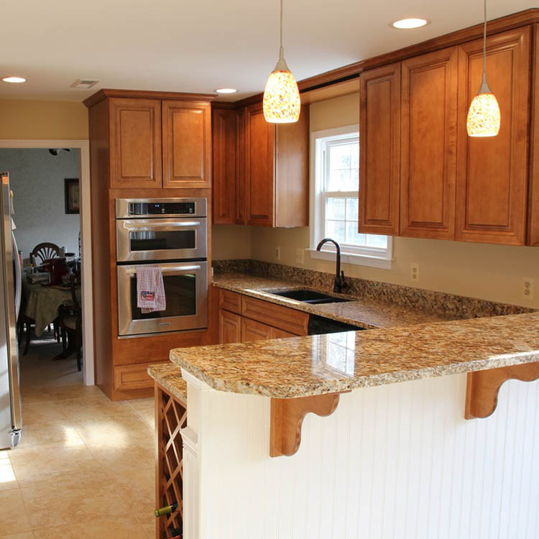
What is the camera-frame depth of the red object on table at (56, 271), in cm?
650.0
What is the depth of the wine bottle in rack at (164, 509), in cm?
234.8
